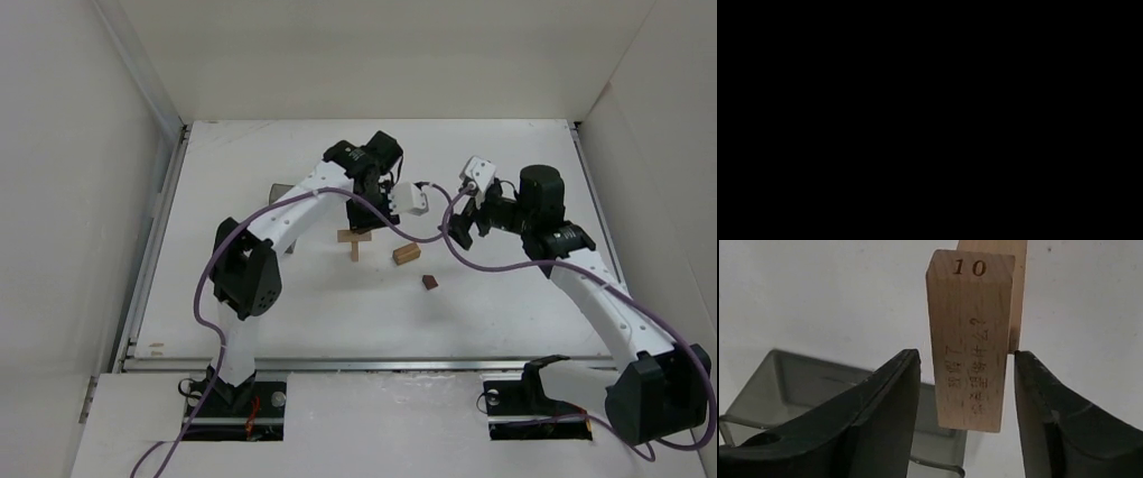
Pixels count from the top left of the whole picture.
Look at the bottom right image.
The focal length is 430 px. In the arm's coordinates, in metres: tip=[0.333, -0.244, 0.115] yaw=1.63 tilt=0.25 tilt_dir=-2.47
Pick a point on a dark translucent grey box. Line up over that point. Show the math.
Dark translucent grey box: pixel (808, 382)
Spot straight below the gripper: (964, 359)
Gap right in the picture ≈ -0.145 m
Gap up in the picture ≈ -0.144 m
Picture right, in the arm's axes = (cos(yaw), sin(yaw)) = (cos(1.63), sin(1.63)) = (-0.059, 0.998)
Picture up, in the arm's axes = (-sin(yaw), cos(yaw)) = (-0.998, -0.059)
Move = gap right × picture right + gap up × picture up = -0.145 × (-0.059, 0.998) + (-0.144) × (-0.998, -0.059) = (0.152, -0.136) m
New position = tip + move = (0.333, -0.244) + (0.152, -0.136) = (0.485, -0.380) m
Length of the move = √(0.152² + (-0.136)²) = 0.204 m
Lined up already (within 0.02 m)? 0.204 ≥ 0.02, so no
